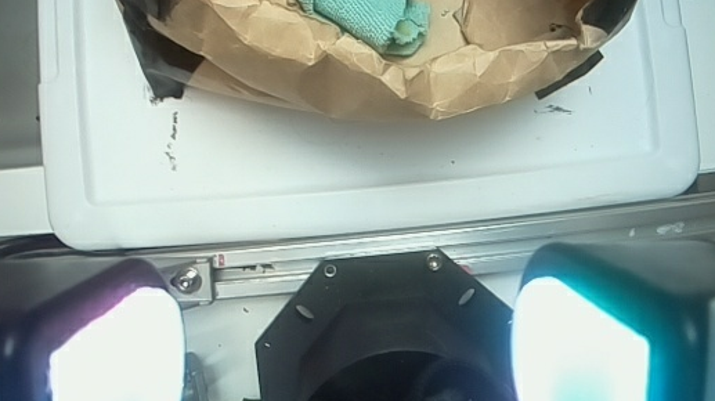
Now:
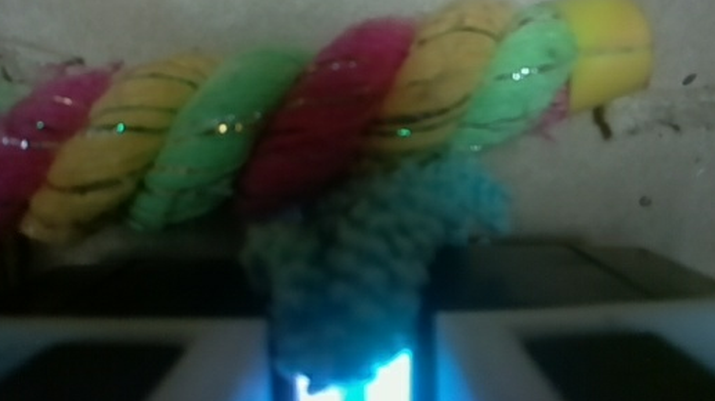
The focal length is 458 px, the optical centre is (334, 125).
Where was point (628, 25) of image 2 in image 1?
out of view
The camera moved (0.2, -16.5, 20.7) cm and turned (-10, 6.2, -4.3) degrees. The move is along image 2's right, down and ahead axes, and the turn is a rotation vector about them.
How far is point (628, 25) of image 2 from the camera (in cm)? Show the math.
In image 1: out of view, so can't triangulate
Depth by eye ≈ 4.4 cm
